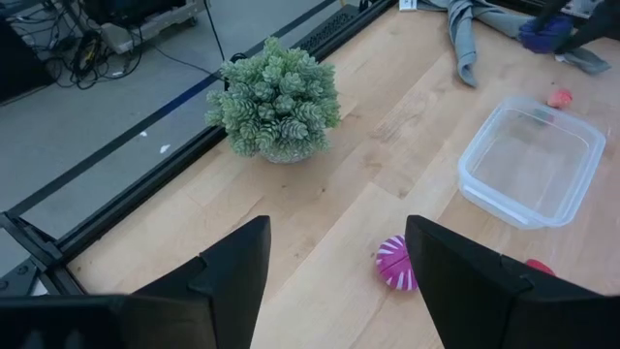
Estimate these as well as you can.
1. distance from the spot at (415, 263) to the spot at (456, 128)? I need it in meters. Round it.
about 0.4 metres
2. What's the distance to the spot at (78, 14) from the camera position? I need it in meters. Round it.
about 2.1 metres
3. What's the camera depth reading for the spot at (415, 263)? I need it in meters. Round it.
about 0.1 metres
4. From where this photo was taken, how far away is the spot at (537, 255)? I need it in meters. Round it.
about 0.3 metres
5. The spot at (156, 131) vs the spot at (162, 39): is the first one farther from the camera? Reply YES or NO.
NO
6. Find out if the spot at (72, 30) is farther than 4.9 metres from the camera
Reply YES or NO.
NO
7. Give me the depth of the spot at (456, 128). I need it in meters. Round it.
about 0.4 metres
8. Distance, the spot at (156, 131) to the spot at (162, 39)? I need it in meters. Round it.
about 0.9 metres
